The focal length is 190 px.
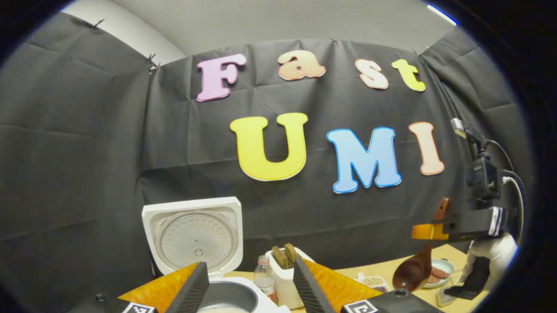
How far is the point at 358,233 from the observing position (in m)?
0.787

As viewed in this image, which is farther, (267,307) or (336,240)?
(336,240)

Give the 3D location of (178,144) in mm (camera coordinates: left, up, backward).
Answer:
(502, 81, -866)

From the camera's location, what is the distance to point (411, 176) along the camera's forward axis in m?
0.801

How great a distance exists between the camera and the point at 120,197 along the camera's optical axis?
63.5cm

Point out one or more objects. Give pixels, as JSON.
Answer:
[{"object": "wooden spoon", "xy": [412, 269]}]

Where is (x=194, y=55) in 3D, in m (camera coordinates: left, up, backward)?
(0.509, 0.779, -1.004)

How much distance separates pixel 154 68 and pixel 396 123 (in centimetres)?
154.3

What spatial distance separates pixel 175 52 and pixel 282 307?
9.964ft

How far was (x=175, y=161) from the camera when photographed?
2.781 feet

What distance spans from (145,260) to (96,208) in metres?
0.409

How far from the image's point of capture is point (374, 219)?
0.790 m

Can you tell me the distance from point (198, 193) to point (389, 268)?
97.2 cm

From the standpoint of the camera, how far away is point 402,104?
34.18 inches

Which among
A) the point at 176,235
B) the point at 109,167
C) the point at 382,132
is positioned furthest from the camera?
the point at 382,132

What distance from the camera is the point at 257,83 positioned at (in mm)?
934

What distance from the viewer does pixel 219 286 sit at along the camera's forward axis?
16.83 inches

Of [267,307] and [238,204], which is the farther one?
[238,204]
